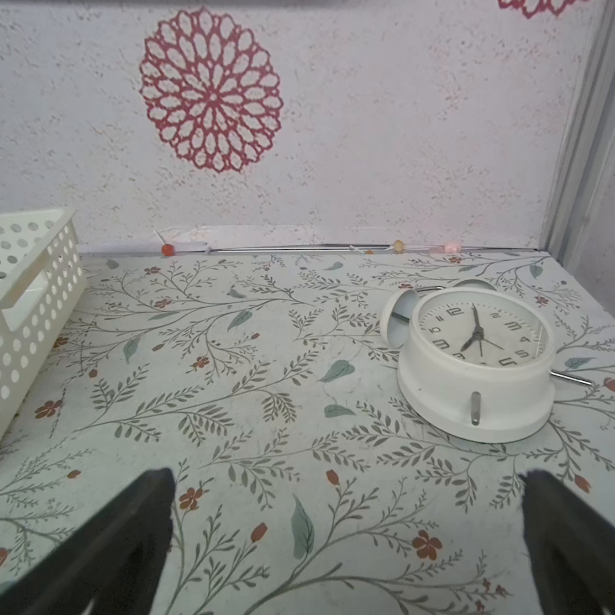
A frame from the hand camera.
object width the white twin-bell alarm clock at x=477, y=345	0.109 metres.
